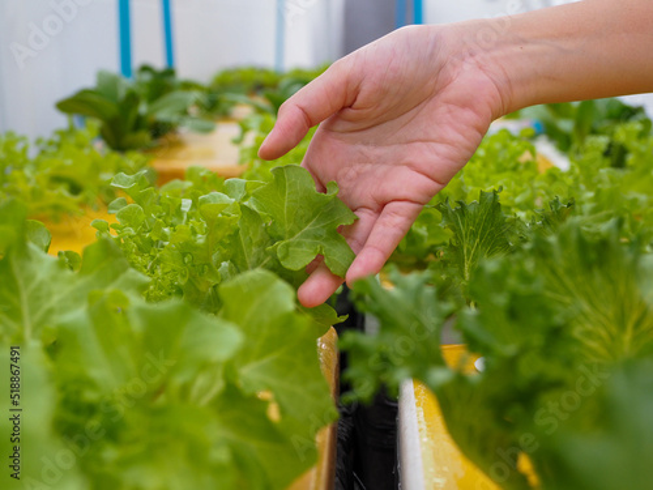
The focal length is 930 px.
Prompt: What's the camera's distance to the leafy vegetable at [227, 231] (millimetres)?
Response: Looks like 475mm.

